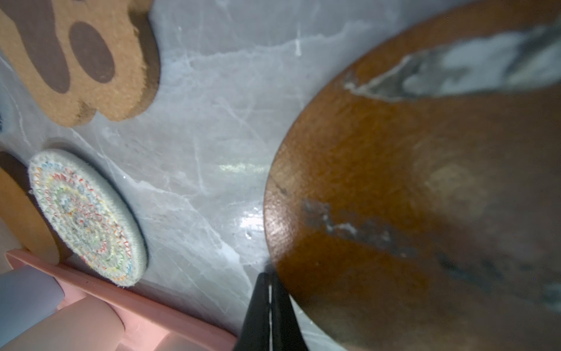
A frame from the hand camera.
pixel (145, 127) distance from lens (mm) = 92
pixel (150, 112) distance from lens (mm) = 87
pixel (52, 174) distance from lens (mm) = 132
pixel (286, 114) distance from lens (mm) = 65
